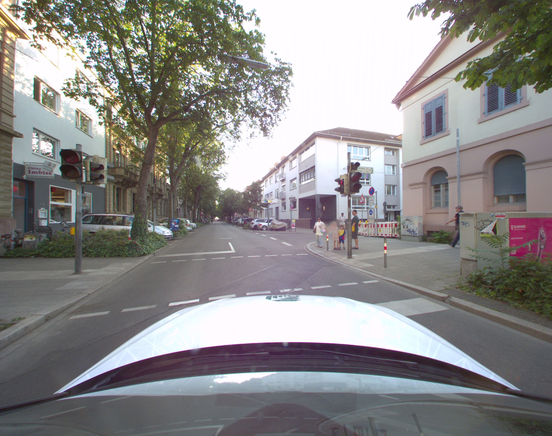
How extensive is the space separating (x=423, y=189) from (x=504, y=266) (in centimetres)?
879

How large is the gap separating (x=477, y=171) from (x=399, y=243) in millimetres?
4439

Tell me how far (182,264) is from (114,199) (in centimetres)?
1748

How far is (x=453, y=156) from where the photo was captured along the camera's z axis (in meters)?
10.0

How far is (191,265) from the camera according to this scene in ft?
21.8

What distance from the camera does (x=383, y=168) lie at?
25.8 metres

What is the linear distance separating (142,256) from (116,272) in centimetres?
222

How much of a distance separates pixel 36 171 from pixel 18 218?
279 centimetres

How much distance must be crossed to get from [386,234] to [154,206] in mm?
14503

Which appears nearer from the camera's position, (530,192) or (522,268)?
(522,268)

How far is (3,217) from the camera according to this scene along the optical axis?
904 centimetres

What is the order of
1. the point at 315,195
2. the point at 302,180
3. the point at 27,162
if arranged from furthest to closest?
the point at 302,180 > the point at 315,195 > the point at 27,162

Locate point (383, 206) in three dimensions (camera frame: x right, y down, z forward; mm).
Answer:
(12957, -1304, 25743)

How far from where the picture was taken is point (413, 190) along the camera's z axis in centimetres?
1204

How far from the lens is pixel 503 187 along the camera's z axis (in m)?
8.63

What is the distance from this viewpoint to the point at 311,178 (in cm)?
2536

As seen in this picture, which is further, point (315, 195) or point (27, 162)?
point (315, 195)

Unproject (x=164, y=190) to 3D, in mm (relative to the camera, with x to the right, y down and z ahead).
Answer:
(-21104, -4780, 37738)

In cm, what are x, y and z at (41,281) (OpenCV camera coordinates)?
(-550, 149, 477)

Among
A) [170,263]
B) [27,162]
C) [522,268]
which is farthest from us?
[27,162]

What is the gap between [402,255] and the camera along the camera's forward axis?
773 cm

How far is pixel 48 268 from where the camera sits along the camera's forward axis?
5825mm

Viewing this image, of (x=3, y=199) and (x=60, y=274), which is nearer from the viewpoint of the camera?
(x=60, y=274)
